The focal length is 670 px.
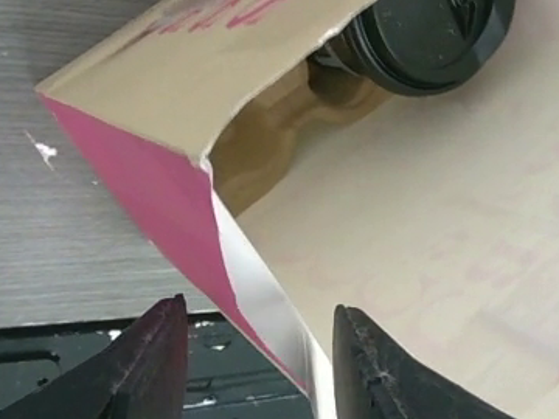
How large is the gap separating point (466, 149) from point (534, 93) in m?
0.042

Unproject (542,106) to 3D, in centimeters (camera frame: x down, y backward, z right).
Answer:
(-4.7, -31.3, 12.1)

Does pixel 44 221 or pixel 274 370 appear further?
pixel 274 370

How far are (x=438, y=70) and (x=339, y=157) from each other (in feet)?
0.256

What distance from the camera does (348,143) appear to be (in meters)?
0.386

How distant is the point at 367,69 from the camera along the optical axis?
0.321 metres

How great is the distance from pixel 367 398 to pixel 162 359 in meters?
0.036

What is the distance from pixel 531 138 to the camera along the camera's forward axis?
0.988 ft

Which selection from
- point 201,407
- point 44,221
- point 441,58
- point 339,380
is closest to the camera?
point 339,380

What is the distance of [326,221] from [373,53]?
0.272 feet

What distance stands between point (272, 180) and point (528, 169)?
15.1 centimetres

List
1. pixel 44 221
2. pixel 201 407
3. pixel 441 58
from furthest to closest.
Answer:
pixel 201 407 → pixel 44 221 → pixel 441 58

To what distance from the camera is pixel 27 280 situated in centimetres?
37.0

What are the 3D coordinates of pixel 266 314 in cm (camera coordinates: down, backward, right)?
(2.5, -15.7, -0.3)

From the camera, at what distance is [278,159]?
393 mm

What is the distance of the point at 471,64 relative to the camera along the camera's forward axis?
333mm

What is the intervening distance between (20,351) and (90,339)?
3.9 centimetres

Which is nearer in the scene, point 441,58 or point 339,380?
point 339,380

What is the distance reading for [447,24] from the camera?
1.056ft

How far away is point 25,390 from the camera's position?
0.374 m

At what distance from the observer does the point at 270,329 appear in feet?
0.521

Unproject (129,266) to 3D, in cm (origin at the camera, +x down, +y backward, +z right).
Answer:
(3.4, -39.4, -8.8)
